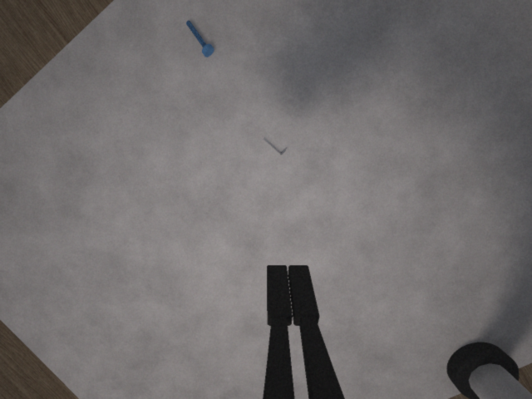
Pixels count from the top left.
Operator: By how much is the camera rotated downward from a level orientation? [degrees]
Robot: about 78°
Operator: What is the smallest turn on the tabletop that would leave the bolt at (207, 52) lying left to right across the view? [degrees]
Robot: about 54°
